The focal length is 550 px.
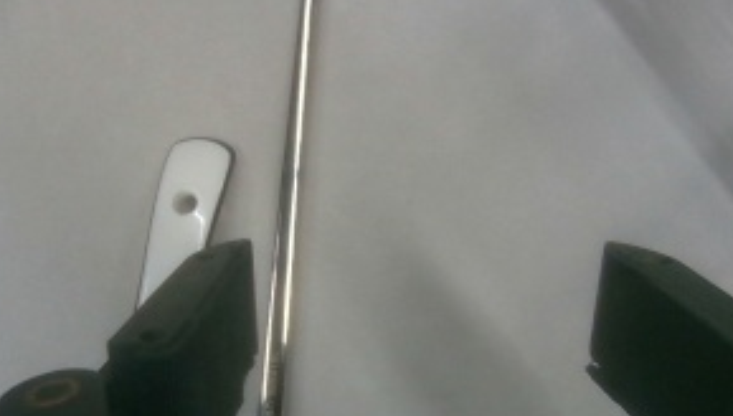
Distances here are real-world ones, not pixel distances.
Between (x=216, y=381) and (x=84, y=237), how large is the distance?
8.9 cm

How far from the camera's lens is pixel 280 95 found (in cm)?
15.6

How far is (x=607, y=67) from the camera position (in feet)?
0.527

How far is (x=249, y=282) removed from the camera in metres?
0.098

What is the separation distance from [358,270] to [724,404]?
9.5 cm

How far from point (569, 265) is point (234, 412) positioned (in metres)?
0.102

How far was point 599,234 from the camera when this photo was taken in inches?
6.02

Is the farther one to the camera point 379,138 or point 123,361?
point 379,138

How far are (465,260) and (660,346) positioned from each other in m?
0.073

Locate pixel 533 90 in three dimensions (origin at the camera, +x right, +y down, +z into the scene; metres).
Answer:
(0.048, -0.034, 0.159)

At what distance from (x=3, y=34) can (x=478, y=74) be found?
0.435 ft

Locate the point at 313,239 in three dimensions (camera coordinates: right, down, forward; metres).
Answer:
(-0.014, 0.009, 0.150)

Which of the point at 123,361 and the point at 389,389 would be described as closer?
the point at 123,361

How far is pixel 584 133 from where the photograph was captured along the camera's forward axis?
15.7cm

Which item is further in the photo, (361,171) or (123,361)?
(361,171)

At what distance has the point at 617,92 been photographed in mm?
159

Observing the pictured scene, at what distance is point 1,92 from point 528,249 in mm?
151

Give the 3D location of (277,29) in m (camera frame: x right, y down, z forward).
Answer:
(-0.025, -0.050, 0.159)

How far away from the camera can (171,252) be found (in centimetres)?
13.6

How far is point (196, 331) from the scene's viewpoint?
7.2cm

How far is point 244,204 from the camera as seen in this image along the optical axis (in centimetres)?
15.1
